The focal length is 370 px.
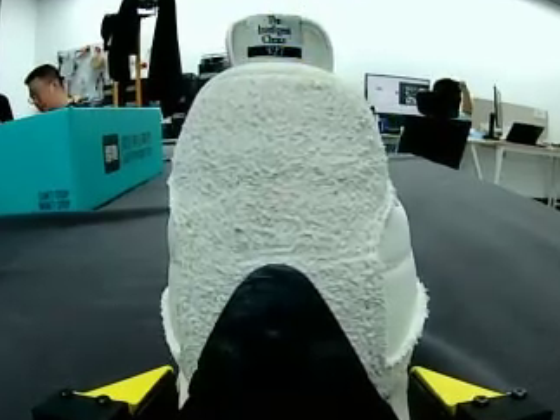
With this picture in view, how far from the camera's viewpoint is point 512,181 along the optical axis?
128.98 inches

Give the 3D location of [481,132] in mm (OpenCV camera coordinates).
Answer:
(1823, -734, 2939)

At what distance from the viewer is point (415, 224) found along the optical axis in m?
0.362

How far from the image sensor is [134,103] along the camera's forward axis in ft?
8.519

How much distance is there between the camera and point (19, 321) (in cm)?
18.2

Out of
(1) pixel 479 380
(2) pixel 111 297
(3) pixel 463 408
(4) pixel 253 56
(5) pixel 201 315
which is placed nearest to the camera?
(3) pixel 463 408

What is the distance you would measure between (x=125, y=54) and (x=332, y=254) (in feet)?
8.548

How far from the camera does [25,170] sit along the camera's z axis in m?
0.404

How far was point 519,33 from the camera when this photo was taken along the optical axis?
9.424ft

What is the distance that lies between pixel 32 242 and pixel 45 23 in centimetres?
393.6

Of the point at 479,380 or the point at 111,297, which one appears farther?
the point at 111,297

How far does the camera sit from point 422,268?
256mm

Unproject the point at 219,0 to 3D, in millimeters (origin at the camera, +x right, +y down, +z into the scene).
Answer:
(-560, -1896, 2903)

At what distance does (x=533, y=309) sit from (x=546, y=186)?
4.178 meters

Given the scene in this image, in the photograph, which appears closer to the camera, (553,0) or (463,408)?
(463,408)

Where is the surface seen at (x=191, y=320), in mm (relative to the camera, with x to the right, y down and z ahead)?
(-22, 27, 86)

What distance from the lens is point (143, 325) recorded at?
0.621 feet

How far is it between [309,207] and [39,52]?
418.6 cm

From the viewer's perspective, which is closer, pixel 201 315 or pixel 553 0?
pixel 201 315

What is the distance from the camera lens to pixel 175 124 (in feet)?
8.745

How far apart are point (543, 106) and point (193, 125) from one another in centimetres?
421.9

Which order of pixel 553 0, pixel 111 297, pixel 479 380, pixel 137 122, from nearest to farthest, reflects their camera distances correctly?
pixel 479 380
pixel 111 297
pixel 137 122
pixel 553 0

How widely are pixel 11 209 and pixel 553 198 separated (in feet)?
14.781
